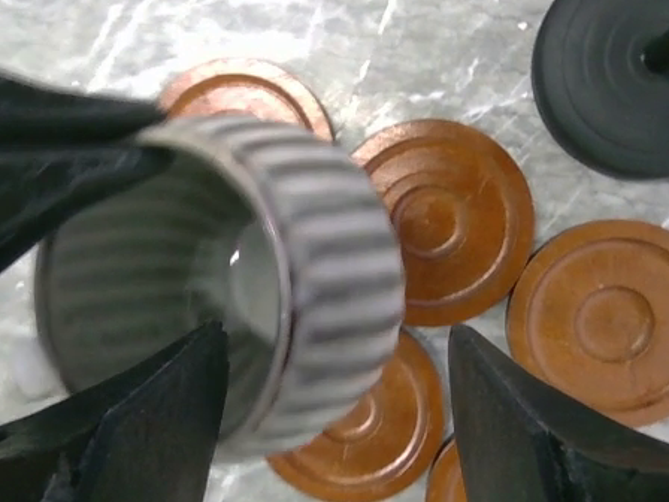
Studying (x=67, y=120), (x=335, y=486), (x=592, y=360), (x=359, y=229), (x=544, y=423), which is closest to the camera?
(x=544, y=423)

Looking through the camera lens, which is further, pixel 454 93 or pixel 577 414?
pixel 454 93

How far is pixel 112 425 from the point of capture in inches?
3.28

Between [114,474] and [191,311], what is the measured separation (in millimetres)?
124

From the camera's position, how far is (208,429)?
0.129 metres

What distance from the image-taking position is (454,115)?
311mm

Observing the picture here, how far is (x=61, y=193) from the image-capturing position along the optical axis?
123 millimetres

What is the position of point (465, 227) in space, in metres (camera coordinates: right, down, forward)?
(0.069, -0.012, 0.308)

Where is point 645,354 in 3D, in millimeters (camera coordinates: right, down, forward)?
(161, 54, 294)

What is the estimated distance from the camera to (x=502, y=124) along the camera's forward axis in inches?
12.10

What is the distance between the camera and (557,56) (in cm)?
28.6

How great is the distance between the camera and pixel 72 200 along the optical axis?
0.130 meters

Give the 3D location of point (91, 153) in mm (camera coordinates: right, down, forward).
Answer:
(-52, -21, 129)

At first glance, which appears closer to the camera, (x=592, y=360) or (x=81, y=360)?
(x=81, y=360)

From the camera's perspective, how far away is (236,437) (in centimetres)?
14.2

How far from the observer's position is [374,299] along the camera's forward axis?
0.152 meters

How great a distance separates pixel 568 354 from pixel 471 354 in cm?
21.0

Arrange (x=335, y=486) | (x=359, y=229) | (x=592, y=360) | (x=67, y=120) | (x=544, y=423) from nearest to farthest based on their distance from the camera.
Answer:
(x=544, y=423) → (x=67, y=120) → (x=359, y=229) → (x=592, y=360) → (x=335, y=486)

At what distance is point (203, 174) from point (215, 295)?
48 mm

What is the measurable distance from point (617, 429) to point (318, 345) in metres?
0.071

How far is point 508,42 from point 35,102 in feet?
0.823

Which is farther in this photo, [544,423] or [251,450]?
[251,450]

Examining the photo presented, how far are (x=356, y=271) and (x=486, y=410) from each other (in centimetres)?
5.4
